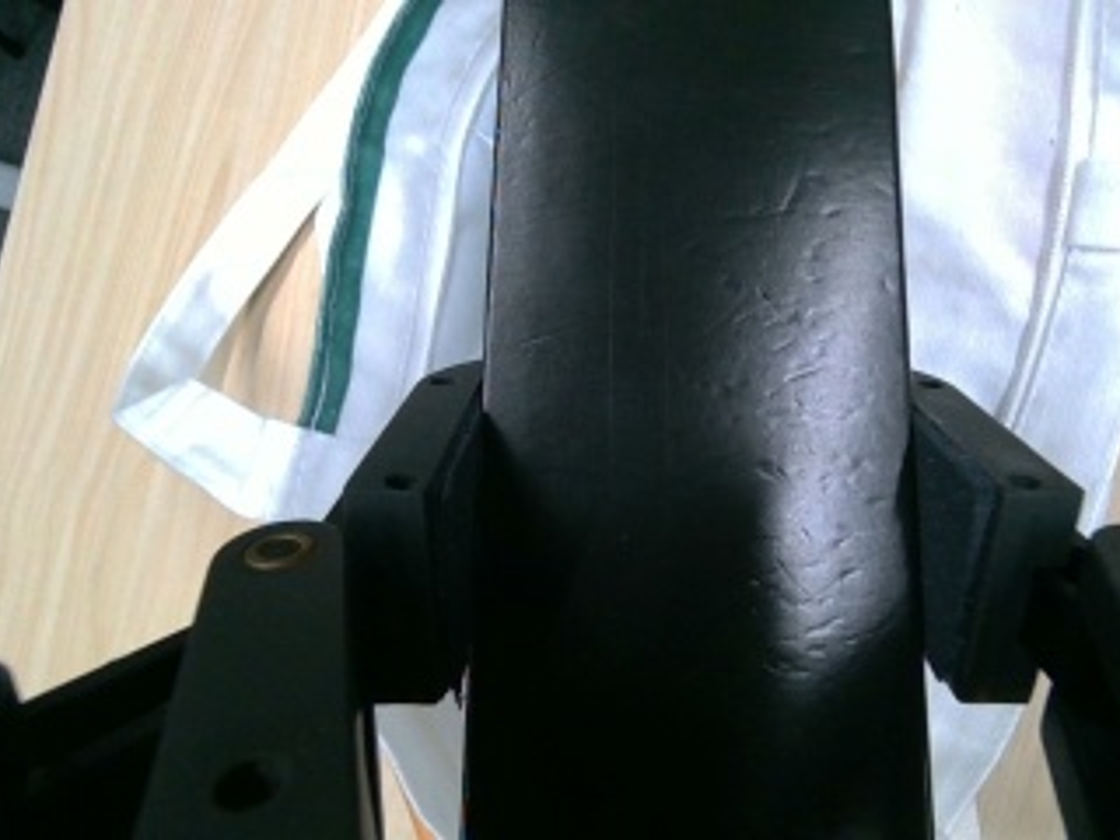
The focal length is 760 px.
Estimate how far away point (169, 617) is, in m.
0.317
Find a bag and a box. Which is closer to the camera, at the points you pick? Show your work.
Bag: at (1023, 194), depth ≈ 21.6 cm
Box: at (694, 316), depth ≈ 9.3 cm
Depths: 9.3 < 21.6
Closer to the camera: box
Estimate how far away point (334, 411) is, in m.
0.184
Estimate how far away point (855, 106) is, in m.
0.097
